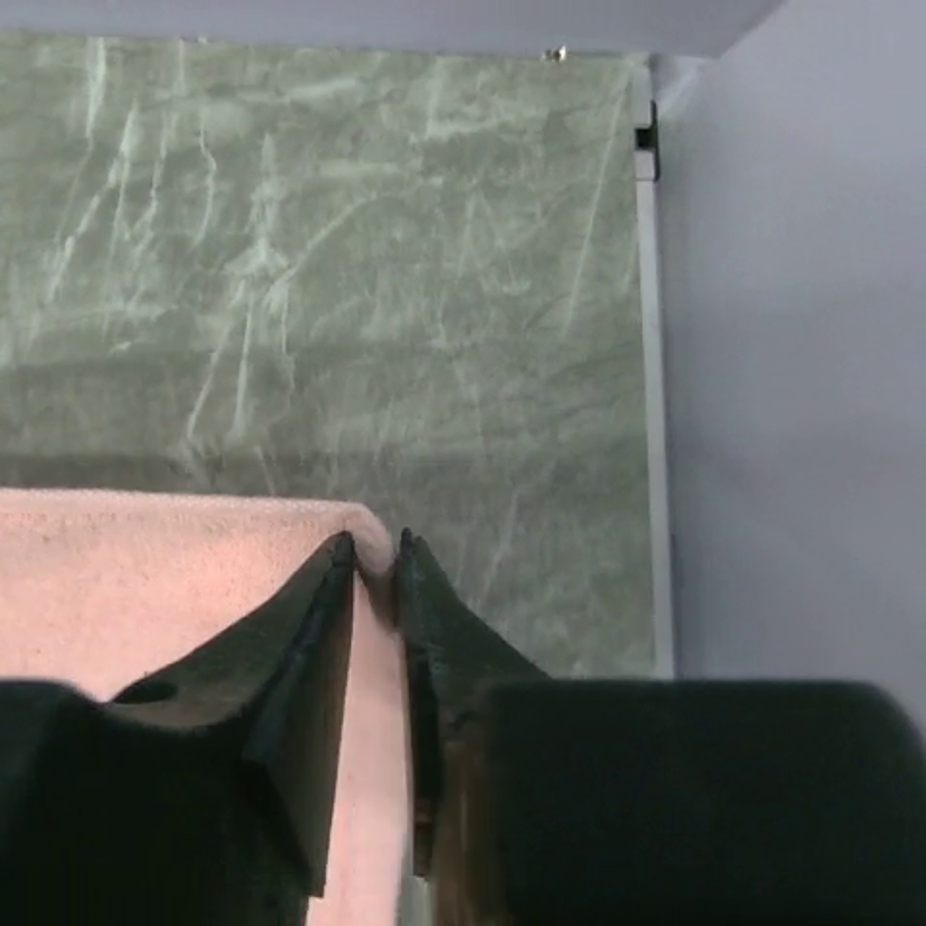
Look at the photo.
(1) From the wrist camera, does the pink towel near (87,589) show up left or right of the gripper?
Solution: left
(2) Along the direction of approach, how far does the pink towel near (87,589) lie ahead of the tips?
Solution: about 1.1 cm
